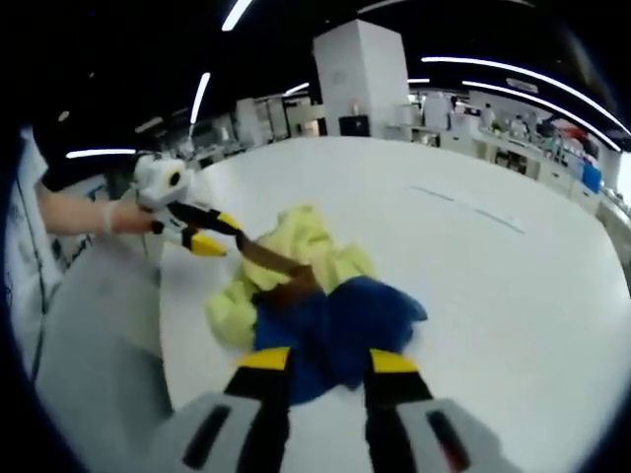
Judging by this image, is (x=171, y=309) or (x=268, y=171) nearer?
(x=171, y=309)

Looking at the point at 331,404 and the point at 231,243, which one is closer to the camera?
the point at 331,404

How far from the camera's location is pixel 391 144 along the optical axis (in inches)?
35.08

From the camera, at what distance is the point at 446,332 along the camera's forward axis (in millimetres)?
166

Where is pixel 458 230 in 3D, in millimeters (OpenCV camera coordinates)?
(222, -37, 292)

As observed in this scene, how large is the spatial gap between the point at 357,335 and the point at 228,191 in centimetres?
66.5

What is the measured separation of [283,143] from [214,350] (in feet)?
5.336

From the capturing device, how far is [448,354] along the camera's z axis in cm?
14.7

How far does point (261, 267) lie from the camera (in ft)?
0.612

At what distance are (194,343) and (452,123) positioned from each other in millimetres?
2531

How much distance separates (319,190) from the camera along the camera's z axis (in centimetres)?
48.3

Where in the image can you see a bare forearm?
[74,212]

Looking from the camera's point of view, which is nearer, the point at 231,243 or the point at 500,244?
the point at 500,244

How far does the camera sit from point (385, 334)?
0.130 m

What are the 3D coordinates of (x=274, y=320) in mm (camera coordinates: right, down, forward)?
(-42, 56, 161)

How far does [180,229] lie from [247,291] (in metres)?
0.158

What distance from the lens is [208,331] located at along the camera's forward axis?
20.6 centimetres

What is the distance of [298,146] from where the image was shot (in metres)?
1.171
